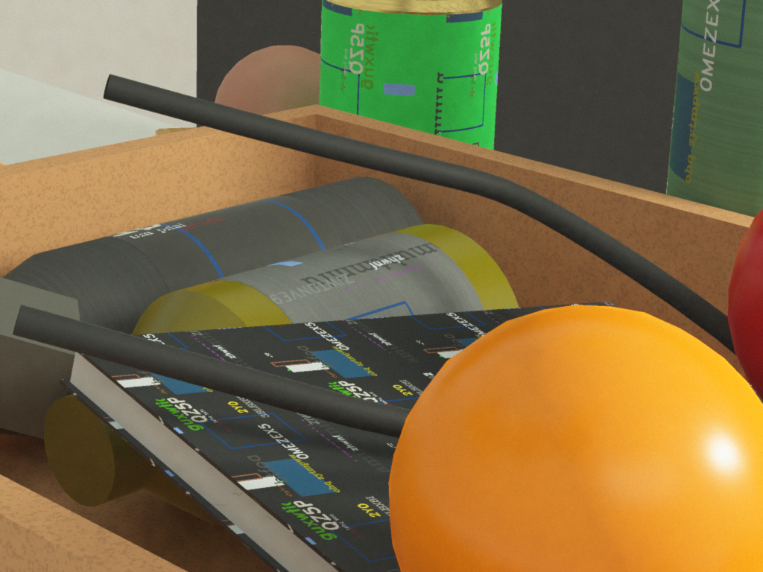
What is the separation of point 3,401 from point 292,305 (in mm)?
82

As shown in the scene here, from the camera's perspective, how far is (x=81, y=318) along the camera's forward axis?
1.812 feet

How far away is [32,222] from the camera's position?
617mm

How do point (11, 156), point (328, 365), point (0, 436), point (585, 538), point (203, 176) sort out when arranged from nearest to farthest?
point (585, 538)
point (328, 365)
point (0, 436)
point (203, 176)
point (11, 156)

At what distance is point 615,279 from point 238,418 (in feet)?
0.717

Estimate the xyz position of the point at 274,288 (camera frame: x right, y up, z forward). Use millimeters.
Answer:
(-30, -1, 522)

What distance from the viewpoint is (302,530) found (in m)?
0.389

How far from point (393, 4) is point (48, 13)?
3.515 ft

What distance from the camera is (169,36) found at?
1857mm

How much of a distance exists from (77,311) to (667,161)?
8.313 ft

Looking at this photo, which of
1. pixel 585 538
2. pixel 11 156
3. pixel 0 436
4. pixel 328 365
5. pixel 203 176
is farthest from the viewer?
pixel 11 156

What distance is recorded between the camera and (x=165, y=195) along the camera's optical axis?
657 millimetres

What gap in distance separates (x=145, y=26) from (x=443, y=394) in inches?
60.50

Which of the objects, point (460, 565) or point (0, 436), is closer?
point (460, 565)

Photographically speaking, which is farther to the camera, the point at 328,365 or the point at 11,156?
the point at 11,156

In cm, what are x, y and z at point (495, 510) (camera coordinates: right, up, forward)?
(2.0, -3.9, 32.3)

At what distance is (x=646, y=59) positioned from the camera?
2942 millimetres

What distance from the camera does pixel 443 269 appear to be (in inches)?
21.95

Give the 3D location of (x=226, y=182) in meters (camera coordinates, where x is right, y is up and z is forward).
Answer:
(-0.056, 0.037, 0.677)

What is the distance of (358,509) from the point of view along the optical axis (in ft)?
1.326

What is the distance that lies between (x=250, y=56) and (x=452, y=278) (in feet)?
1.077

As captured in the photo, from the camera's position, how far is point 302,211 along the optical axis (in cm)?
62.7
